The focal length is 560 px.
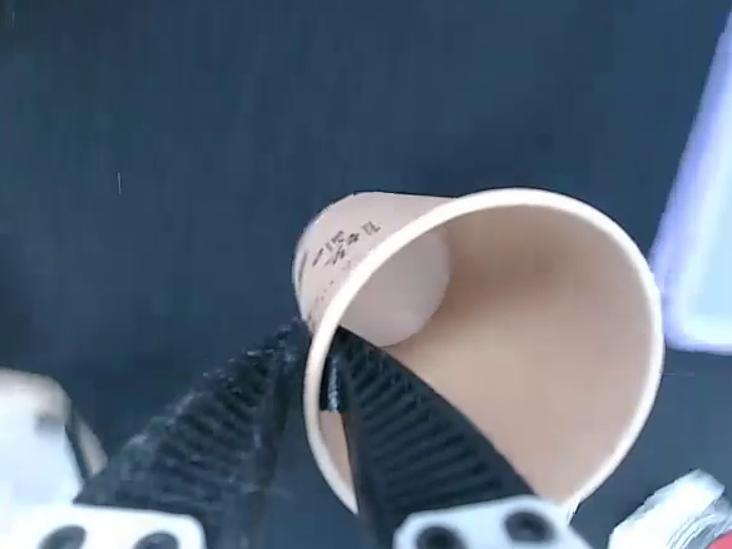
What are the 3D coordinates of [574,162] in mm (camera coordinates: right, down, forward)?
(115, -62, 311)

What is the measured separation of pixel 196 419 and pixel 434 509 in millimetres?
45

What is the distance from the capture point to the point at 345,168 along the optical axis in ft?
0.90

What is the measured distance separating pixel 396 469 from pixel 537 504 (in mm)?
23

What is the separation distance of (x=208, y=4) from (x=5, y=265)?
0.460 feet

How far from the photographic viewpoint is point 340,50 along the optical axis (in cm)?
26.3

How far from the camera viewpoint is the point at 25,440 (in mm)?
242

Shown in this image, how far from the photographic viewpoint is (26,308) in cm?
24.5

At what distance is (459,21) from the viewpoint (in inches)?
10.82

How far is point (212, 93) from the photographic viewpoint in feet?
0.82

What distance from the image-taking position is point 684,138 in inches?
13.00

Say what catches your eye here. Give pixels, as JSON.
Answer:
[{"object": "paper cup", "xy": [517, 350]}]

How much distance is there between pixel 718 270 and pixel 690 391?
0.08m

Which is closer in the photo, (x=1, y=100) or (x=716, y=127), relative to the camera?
(x=1, y=100)

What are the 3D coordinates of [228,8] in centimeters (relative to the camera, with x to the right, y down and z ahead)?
(-5.9, -11.5, 24.5)

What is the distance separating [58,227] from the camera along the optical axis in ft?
0.80

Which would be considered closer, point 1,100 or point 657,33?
point 1,100
